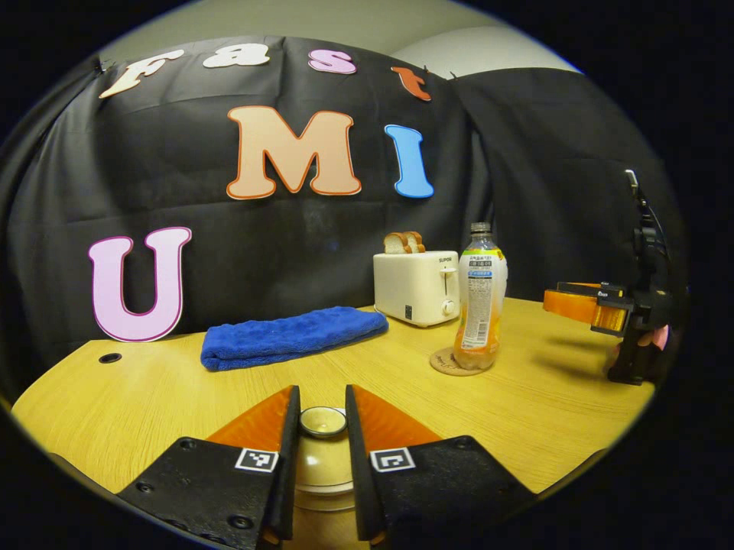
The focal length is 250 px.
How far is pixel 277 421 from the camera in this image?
9.3 centimetres

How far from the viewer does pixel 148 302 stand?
399 millimetres

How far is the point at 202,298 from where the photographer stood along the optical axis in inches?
18.70

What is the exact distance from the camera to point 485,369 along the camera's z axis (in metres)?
0.288

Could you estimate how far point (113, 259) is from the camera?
0.332 meters

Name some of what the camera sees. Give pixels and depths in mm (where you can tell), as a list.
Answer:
- folded blue towel (292,336): 401 mm
- teacup (324,473)
- round coaster (451,363): 311 mm
- water bottle (482,298)

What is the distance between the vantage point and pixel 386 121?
0.695 m

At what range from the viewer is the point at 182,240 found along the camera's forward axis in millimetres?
440

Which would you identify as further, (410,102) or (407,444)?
(410,102)

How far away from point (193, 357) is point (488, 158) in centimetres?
113.7

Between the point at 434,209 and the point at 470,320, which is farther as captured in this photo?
the point at 434,209

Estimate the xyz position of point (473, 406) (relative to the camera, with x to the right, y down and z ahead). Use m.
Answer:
(0.122, 0.154, 0.209)

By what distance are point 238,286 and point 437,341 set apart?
459 mm

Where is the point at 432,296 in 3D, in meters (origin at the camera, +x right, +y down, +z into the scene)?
(0.134, 0.049, 0.482)

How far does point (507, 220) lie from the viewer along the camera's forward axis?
0.760 meters

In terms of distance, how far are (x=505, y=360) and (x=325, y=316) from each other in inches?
14.35

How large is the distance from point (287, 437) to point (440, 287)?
451mm

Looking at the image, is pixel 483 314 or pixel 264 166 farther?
pixel 264 166
